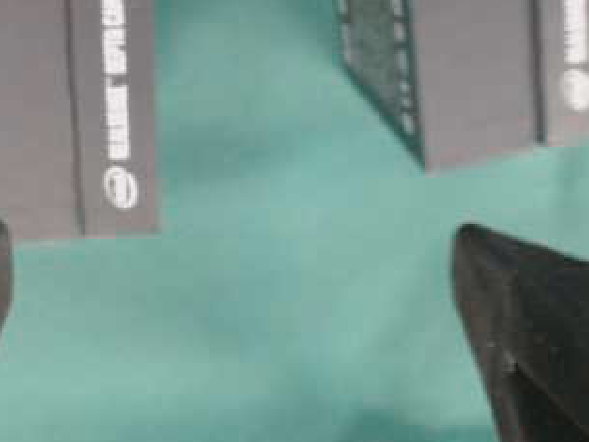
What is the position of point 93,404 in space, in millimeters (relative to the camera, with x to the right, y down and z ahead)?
(-72, 66, 441)

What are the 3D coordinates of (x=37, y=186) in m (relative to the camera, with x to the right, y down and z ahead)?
(-0.066, -0.009, 0.313)

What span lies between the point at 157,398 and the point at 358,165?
0.367ft

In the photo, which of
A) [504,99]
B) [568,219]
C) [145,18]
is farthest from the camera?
[568,219]

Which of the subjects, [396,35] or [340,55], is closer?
[396,35]

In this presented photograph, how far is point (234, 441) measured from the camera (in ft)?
1.511

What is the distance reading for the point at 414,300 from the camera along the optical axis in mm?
455

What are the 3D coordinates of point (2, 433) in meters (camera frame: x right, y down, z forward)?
(-0.104, 0.076, 0.436)

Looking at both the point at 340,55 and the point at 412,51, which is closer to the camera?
the point at 412,51

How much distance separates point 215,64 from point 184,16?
0.064 feet

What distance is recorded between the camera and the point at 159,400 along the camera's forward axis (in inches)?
17.59

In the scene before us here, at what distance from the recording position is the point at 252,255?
0.434m

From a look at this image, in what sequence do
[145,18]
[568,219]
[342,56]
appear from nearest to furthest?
[145,18] < [342,56] < [568,219]

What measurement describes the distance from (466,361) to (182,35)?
6.65 inches

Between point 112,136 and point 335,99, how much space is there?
0.405ft

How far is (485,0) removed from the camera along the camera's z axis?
321 millimetres

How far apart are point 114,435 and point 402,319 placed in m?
0.114

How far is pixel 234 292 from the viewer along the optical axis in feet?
1.435

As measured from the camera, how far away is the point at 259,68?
0.407 m

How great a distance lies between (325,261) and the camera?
44.1cm

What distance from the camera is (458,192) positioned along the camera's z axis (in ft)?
1.449

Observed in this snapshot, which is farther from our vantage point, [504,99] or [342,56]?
[342,56]
